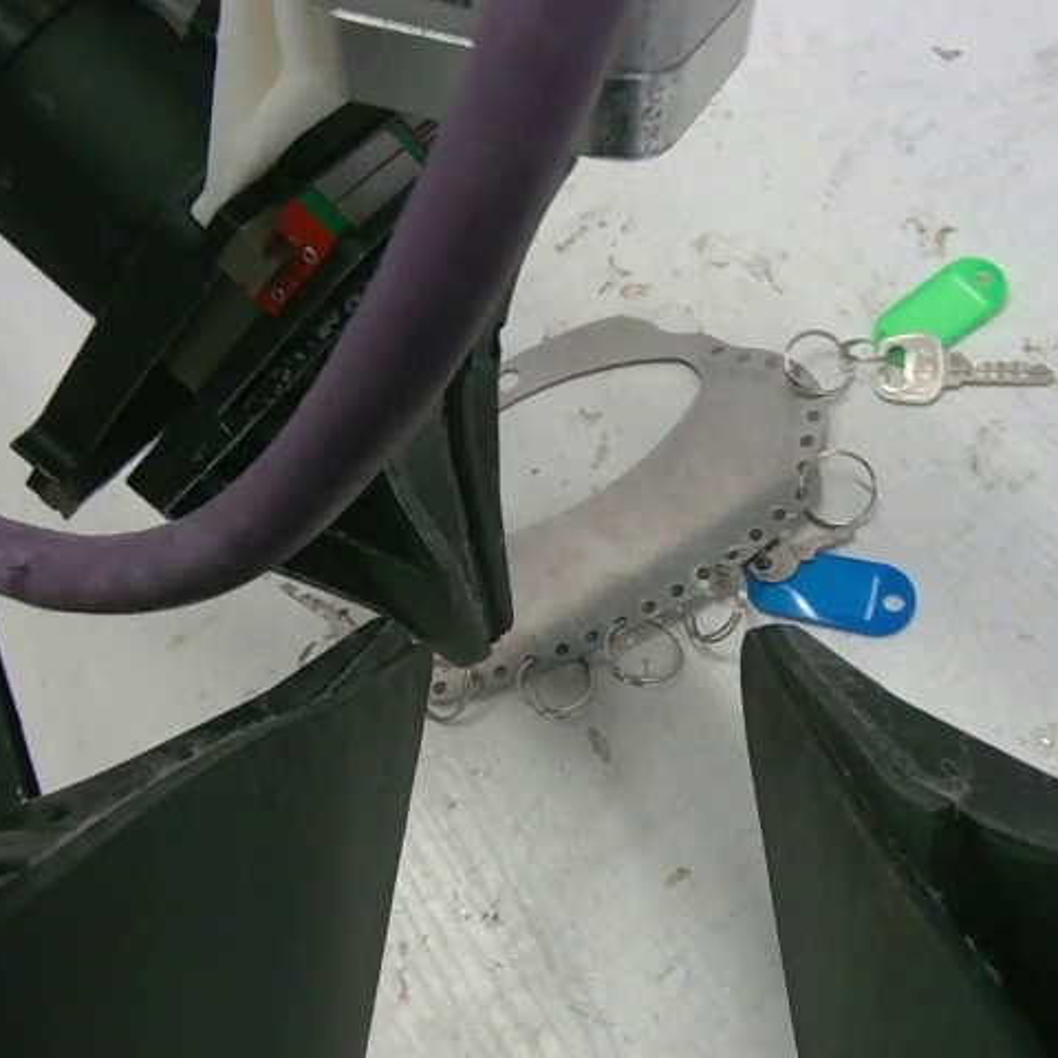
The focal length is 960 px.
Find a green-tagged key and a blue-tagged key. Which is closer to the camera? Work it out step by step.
Green-tagged key: at (959, 298), depth: about 31.2 cm
Blue-tagged key: at (843, 594), depth: about 27.6 cm
Compare the depths: 27.6 < 31.2
Closer to the camera: blue-tagged key
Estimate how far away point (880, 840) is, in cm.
8.0
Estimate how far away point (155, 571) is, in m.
0.083
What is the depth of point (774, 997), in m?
0.232
